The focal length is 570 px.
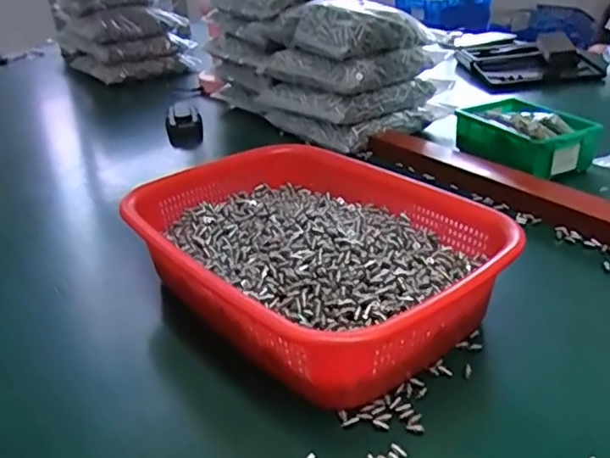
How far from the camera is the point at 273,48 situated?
81.9 cm

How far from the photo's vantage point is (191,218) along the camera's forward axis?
1.678ft

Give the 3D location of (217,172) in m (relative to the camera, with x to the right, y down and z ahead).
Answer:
(-0.083, -0.054, 0.545)

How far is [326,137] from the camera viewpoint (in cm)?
76.3

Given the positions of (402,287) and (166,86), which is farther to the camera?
(166,86)

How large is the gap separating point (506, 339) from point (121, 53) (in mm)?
1018

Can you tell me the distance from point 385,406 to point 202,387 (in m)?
0.274

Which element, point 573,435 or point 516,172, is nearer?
point 573,435

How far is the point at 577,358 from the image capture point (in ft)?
1.302

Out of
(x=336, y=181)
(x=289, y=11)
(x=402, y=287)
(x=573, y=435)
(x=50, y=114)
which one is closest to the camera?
(x=573, y=435)

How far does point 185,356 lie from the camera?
1.828 feet

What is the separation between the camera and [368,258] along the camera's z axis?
0.407 meters

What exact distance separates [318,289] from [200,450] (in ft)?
1.033

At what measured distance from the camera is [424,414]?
348 millimetres

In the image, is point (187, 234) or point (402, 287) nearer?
point (402, 287)

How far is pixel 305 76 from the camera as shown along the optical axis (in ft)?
2.477

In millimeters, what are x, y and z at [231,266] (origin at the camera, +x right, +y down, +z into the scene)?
(-55, 28, 427)

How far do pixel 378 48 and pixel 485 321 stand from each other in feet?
1.372

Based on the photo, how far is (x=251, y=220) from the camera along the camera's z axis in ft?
1.607

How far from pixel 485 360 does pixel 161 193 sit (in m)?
0.298

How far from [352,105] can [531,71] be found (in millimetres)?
487

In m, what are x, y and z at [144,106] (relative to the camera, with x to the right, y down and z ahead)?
(-0.365, -0.278, 1.304)

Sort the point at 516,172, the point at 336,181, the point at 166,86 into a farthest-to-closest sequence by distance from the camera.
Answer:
the point at 166,86 > the point at 516,172 > the point at 336,181
